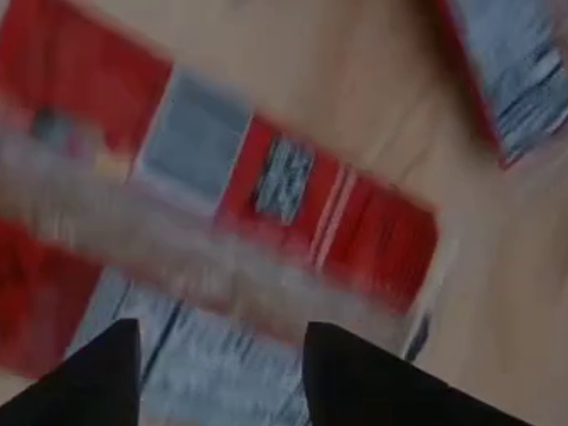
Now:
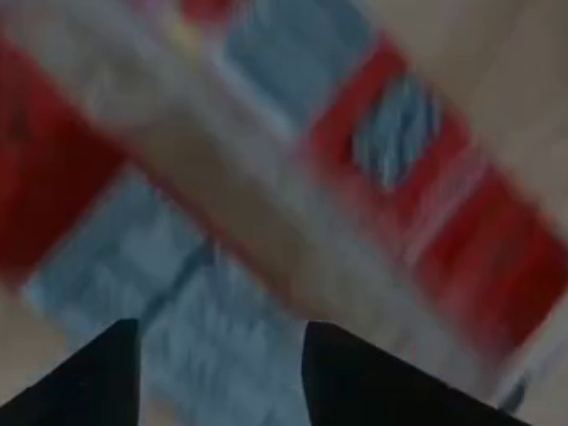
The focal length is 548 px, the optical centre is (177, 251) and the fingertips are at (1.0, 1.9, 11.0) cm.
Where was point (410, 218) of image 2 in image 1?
[311, 234]
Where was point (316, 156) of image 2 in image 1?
[231, 217]
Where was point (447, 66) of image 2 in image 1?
[306, 112]
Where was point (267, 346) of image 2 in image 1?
[239, 359]
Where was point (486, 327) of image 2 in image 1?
[387, 292]
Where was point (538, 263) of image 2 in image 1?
[410, 231]
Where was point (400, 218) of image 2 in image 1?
[304, 237]
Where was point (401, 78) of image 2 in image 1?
[280, 140]
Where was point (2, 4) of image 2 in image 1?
out of view
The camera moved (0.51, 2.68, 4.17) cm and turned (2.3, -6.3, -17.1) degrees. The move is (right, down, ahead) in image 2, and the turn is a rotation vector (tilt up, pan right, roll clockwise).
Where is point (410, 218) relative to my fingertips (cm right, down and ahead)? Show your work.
Same point in image 1: (311, 234)
Lens distortion: small
Corrected for the turn = (311, 234) rotated by (-2.3, 6.3, 17.1) degrees = (372, 306)
Disparity in y = 306 − 218 = 88 px
Pixels from centre = 306 − 251 = 55 px
Depth = (focal length × move down − pixels from centre × move ahead) ÷ disparity = (548 × 2.68 − 55 × 4.17) ÷ 88 = (1468.64 − 229.35) ÷ 88 = 1239.29 ÷ 88 = 14.1 cm
Right of the camera = (x − centre x) × depth ÷ focal length = (410 − 177) × 14.1 ÷ 548 = 6.0 cm
Down from the camera = (y − centre y) × depth ÷ focal length = (218 − 251) × 14.1 ÷ 548 = -0.8 cm
From the fingertips = (right, down, depth) − fingertips = (6.0, -0.8, 14.1) − (1.0, 1.9, 11.0) = (5.0, -2.7, 3.1) cm
Would the fingertips close on that exact spot? no
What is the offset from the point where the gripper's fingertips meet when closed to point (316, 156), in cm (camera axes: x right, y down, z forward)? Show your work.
Same point in image 1: (231, 217)
Lens distortion: small
Corrected for the turn = (231, 217) rotated by (-2.3, 6.3, 17.1) degrees = (296, 265)
Disparity in y = 265 − 156 = 109 px
Pixels from centre = 265 − 251 = 14 px
Depth = (focal length × move down − pixels from centre × move ahead) ÷ disparity = (548 × 2.68 − 14 × 4.17) ÷ 109 = (1468.64 − 58.38) ÷ 109 = 1410.26 ÷ 109 = 12.9 cm
Right of the camera = (x − centre x) × depth ÷ focal length = (316 − 177) × 12.9 ÷ 548 = 3.3 cm
Down from the camera = (y − centre y) × depth ÷ focal length = (156 − 251) × 12.9 ÷ 548 = -2.2 cm
From the fingertips = (right, down, depth) − fingertips = (3.3, -2.2, 12.9) − (1.0, 1.9, 11.0) = (2.3, -4.1, 1.9) cm
Would the fingertips close on that exact spot? no
